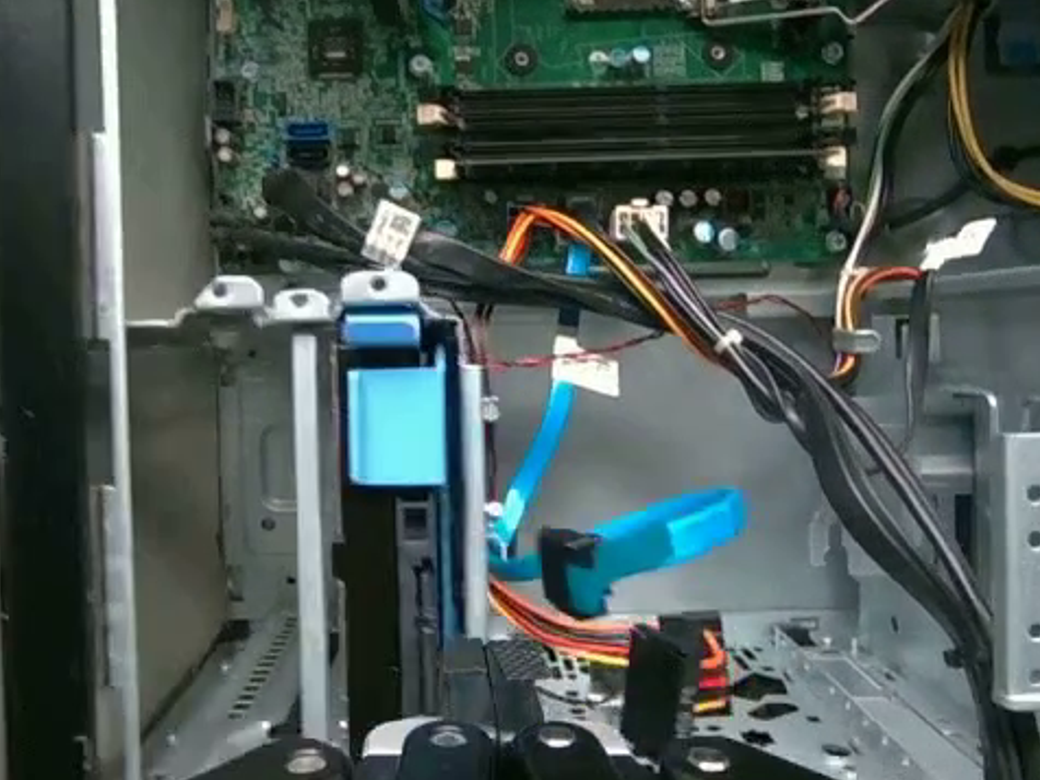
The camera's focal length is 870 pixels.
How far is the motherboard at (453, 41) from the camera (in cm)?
33.3
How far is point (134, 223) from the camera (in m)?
0.254
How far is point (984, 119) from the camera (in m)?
0.335
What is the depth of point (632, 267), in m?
0.279
